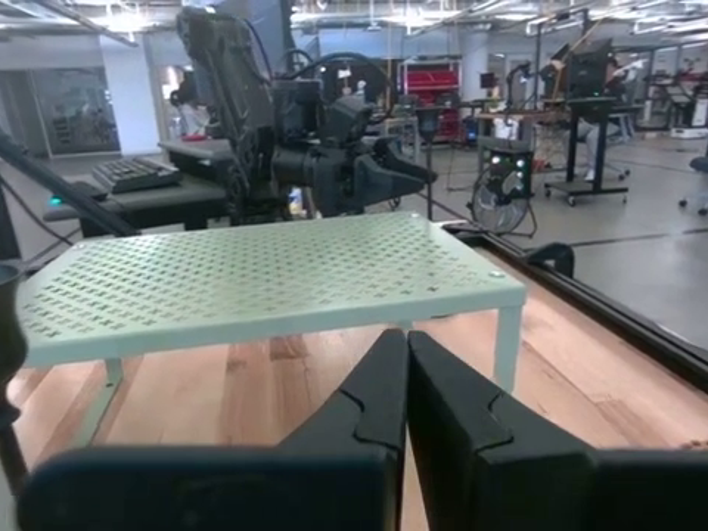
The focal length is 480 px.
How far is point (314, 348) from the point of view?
0.498 metres

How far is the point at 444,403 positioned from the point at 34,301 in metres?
0.309

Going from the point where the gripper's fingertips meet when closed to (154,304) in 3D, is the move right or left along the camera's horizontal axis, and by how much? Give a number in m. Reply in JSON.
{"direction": "left", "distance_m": 0.130}

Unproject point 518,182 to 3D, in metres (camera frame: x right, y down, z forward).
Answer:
(1.362, -0.689, 3.933)

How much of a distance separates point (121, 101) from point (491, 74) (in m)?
3.298

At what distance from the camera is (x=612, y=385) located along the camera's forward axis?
41.2 cm

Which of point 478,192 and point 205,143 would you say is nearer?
point 205,143

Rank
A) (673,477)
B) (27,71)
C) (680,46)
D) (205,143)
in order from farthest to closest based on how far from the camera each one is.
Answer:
1. (680,46)
2. (27,71)
3. (205,143)
4. (673,477)

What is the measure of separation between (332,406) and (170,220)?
1038 millimetres

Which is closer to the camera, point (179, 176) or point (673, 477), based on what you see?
point (673, 477)

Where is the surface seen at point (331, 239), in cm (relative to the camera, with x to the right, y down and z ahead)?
(-1.9, -2.1, 39.6)

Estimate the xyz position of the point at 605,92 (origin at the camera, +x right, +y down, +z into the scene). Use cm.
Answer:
(231.7, -159.6, 434.4)

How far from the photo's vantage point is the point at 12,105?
11.976ft

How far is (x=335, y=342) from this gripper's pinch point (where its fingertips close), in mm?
406

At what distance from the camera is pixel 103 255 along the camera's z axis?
0.379 meters

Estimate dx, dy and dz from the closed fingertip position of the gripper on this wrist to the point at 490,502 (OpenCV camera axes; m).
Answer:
(0.003, 0.007, -0.056)

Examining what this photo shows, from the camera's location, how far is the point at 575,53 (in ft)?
13.790

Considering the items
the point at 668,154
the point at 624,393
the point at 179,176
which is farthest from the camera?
the point at 668,154

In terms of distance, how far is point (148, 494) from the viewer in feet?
0.114

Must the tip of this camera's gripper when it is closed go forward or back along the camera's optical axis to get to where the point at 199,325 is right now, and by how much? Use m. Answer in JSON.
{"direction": "forward", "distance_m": 0.144}

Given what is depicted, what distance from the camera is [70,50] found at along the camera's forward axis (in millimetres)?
3639

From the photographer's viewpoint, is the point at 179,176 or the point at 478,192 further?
the point at 478,192

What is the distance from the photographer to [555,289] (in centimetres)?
60.4

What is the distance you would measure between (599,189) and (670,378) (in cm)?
498.2

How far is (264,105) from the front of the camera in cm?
64.1

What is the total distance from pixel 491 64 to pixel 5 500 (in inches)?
196.96

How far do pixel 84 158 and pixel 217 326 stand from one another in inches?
168.28
